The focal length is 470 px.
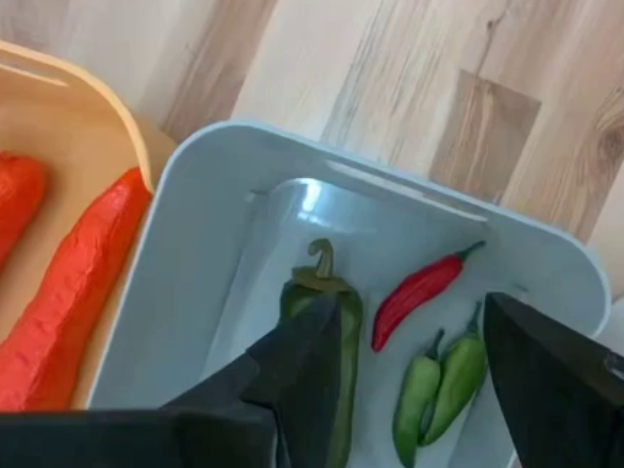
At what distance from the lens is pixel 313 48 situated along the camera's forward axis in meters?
0.220

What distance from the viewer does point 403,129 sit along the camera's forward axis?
0.702ft

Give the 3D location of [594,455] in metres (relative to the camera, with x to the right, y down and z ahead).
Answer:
(0.038, 0.030, 0.058)

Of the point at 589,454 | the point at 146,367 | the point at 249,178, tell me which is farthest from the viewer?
the point at 249,178

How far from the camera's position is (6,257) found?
0.242 metres

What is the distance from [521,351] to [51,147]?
0.233 meters

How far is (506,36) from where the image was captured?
204mm

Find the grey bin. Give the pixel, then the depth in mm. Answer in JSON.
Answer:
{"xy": [199, 260], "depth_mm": 186}

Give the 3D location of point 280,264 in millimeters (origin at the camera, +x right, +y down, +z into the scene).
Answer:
(-14, 14, 224)

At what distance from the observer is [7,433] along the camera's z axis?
1.53 inches

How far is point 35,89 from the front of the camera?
0.213 metres

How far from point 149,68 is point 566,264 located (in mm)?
203

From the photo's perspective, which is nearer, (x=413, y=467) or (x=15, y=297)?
(x=413, y=467)

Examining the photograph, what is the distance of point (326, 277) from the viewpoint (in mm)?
202

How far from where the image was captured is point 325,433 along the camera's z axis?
87 mm

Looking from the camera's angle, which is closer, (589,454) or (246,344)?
(589,454)

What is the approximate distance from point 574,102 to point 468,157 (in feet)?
0.177

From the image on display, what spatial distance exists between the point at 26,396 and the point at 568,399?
221 mm
